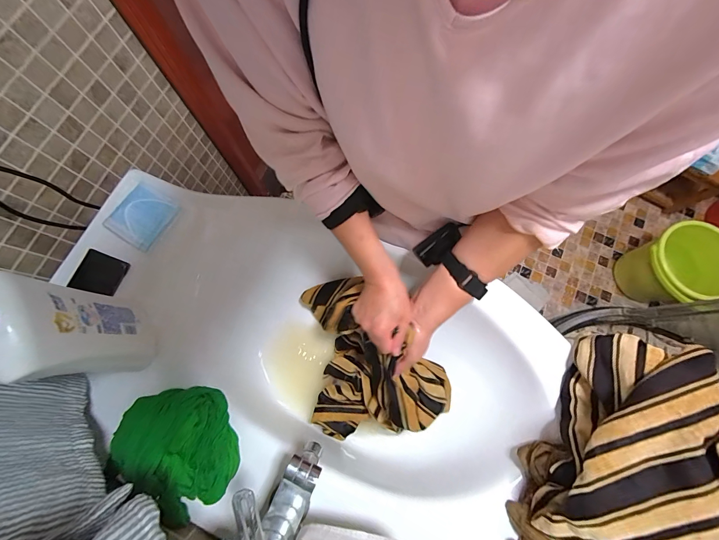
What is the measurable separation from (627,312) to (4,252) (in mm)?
1918

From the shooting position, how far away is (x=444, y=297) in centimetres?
44.2

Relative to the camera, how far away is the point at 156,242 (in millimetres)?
537

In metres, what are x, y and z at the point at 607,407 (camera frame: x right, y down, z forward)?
(0.327, 0.181, 0.426)

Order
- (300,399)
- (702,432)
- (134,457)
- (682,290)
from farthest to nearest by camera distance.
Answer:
(682,290), (300,399), (134,457), (702,432)

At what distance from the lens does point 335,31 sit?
225 millimetres

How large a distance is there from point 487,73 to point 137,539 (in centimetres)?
42.7

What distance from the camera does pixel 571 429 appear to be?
43.0 centimetres

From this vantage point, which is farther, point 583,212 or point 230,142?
point 230,142

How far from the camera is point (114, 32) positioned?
58.5cm

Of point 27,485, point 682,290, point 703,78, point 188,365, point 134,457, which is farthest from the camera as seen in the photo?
point 682,290

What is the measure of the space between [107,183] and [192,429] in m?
0.56

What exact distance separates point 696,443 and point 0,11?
100.5 centimetres

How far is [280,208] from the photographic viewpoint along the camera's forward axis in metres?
0.57

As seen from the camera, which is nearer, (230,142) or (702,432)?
(702,432)

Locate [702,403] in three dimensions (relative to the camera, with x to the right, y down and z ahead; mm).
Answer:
(374, 146, 353)

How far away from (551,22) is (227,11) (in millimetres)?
209

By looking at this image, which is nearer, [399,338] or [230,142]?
[399,338]

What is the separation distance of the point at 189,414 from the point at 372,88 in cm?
45.6

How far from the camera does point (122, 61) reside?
2.036 ft

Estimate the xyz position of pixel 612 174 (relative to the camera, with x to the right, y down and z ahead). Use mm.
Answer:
(199, -75, 254)

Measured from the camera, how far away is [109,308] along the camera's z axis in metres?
0.43

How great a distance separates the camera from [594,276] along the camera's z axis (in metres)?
1.54
